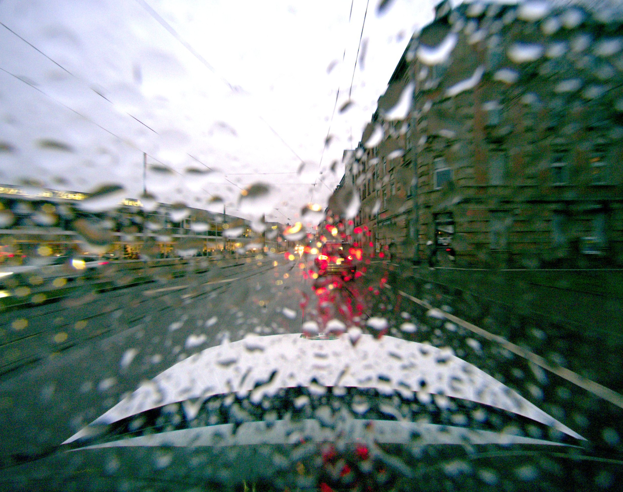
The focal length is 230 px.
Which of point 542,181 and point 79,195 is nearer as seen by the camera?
point 542,181

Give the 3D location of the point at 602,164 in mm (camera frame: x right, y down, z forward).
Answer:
(18195, -5008, 14791)

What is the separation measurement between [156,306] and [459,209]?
15.8 m

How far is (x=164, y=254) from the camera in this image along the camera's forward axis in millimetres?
29383

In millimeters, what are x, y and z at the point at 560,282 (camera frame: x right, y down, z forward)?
(8636, 1328, 8225)

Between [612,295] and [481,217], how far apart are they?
8.57m

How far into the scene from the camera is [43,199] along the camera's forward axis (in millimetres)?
21499

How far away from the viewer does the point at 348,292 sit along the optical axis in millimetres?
9586

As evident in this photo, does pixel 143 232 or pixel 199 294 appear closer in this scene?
pixel 199 294

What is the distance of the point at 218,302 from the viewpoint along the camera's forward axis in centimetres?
627

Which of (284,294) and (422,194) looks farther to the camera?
(422,194)

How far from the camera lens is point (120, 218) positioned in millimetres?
25477

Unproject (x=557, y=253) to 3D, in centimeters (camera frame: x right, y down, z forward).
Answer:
(1505, 52, 1449)

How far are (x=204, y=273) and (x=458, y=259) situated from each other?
50.6 ft

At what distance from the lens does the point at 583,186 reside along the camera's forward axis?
1445cm

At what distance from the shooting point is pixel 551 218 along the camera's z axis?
14.3 metres

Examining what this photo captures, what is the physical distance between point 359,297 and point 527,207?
12.8 m

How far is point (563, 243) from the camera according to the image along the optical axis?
1467 cm

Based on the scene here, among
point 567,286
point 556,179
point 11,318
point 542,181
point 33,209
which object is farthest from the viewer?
point 33,209

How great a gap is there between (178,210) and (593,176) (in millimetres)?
39200

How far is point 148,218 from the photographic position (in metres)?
29.0

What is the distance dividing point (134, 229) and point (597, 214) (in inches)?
1588

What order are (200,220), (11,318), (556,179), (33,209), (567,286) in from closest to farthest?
1. (11,318)
2. (567,286)
3. (556,179)
4. (33,209)
5. (200,220)
